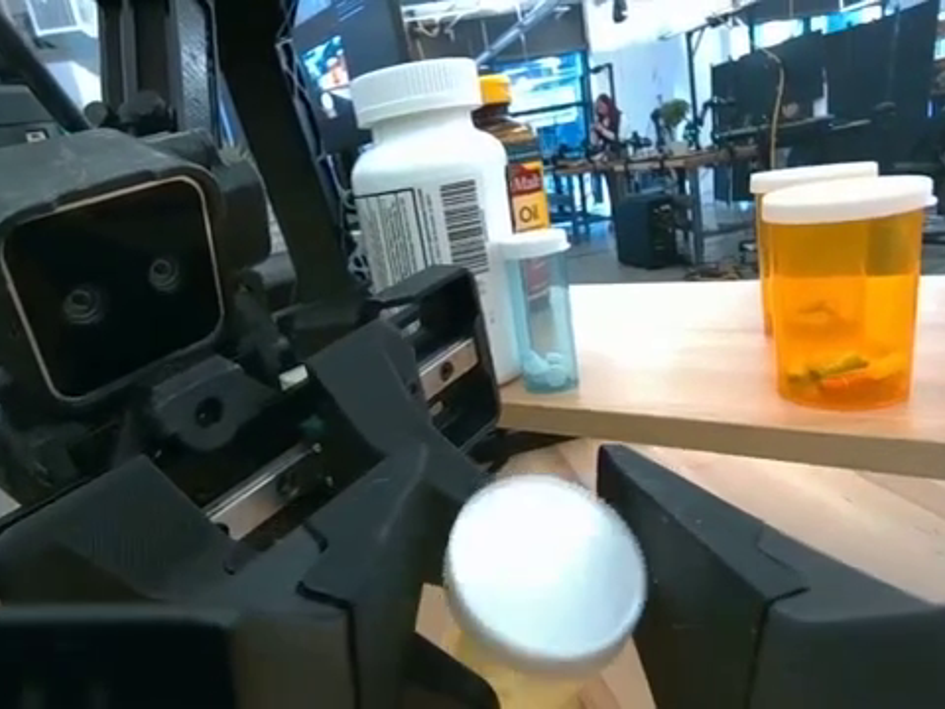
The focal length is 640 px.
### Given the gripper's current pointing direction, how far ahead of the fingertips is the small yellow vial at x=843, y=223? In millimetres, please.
88 mm

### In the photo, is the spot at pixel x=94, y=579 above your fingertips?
no

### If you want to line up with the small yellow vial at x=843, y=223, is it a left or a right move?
right

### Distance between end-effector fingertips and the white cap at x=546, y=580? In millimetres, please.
27 mm

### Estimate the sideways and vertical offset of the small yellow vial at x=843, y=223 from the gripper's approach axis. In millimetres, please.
99 mm right / 27 mm up

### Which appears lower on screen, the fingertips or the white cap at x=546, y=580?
the white cap at x=546, y=580

